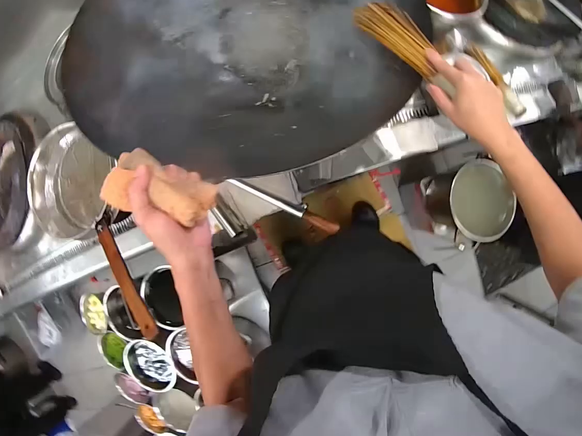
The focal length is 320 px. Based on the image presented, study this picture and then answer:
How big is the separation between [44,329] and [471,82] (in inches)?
90.61

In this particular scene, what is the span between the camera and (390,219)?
1487 millimetres

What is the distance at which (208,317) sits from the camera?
1.201 feet

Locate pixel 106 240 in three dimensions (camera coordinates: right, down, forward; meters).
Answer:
(-0.423, 0.046, 0.638)

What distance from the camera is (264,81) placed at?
660 mm

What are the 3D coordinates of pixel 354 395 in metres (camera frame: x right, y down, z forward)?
(0.047, 0.135, 0.212)

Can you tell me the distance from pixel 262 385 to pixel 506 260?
1774 mm

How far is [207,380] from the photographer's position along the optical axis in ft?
1.222

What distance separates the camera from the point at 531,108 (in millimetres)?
680

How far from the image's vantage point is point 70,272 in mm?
839

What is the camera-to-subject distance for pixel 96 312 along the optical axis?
78.3 centimetres

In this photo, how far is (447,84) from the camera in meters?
0.402

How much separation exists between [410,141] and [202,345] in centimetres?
63.3

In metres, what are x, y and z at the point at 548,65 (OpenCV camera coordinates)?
(0.878, -0.551, 0.734)

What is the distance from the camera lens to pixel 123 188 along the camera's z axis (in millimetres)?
321
